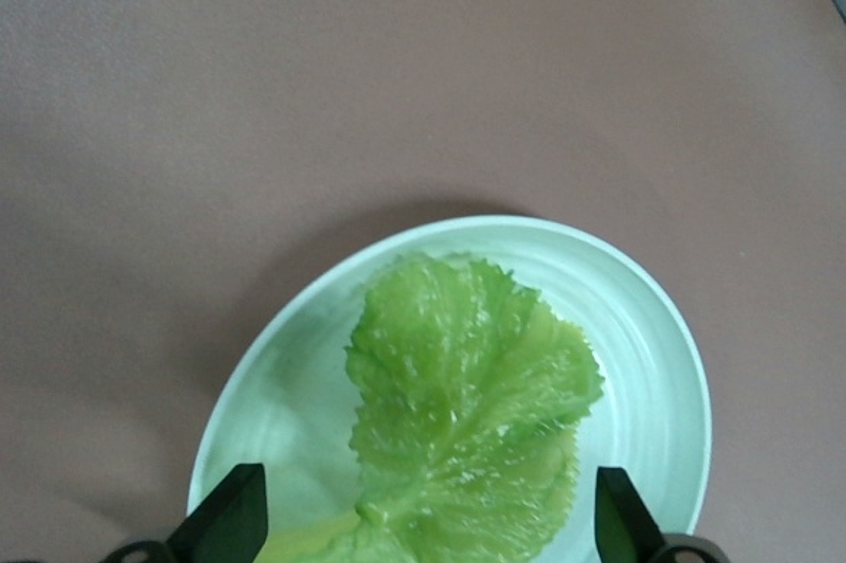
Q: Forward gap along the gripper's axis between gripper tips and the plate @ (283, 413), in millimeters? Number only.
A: 17
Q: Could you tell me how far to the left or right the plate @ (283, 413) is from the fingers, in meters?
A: left by 0.048
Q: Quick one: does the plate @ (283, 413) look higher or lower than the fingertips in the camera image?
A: higher
